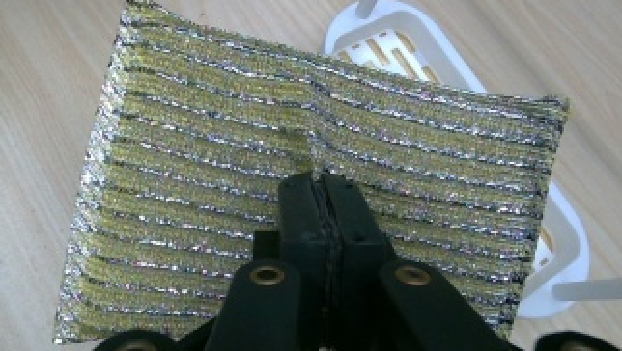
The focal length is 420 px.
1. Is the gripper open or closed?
Closed
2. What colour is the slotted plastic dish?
White
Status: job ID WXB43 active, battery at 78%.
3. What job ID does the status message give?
The job ID given is WXB43.
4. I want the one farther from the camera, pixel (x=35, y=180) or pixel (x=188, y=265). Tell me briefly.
Pixel (x=35, y=180) is further.
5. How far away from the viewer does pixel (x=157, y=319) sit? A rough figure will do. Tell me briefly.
Roughly 11 cm.
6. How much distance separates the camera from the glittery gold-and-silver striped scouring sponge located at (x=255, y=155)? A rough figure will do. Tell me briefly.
Its depth is about 12 cm.
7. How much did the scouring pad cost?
The photo can't show that
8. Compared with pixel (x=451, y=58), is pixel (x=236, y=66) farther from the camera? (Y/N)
N
